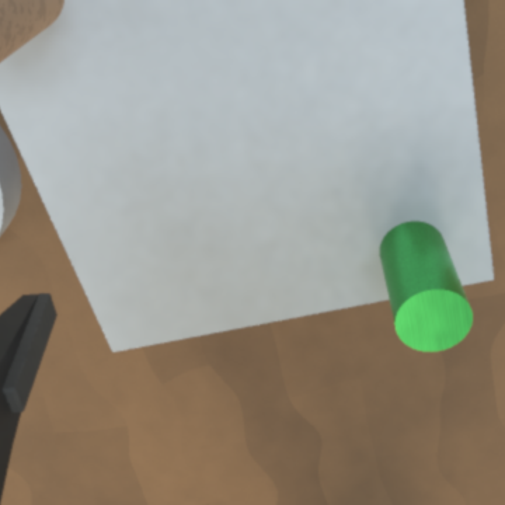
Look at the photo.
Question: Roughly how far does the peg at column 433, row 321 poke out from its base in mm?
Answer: About 46mm

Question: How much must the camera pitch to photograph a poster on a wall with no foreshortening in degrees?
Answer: About 59 deg

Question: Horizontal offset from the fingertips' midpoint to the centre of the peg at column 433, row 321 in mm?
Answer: About 75mm

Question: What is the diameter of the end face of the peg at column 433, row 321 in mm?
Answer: About 24mm

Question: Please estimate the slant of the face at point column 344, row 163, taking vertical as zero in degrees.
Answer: About 90 deg

